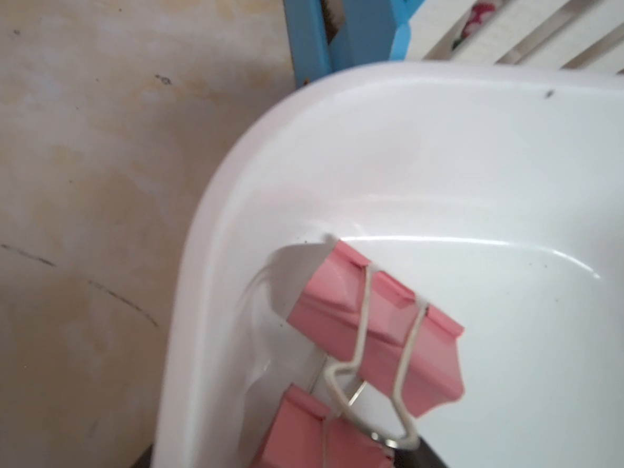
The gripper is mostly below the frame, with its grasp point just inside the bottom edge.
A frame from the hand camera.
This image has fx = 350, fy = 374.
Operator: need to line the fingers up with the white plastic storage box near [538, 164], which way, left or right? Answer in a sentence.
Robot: Compared with the jaws, the white plastic storage box near [538, 164] is off to the right.
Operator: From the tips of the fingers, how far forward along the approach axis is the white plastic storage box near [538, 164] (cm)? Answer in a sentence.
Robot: The gripper's remaining advance to be level with the white plastic storage box near [538, 164] is 5.3 cm.
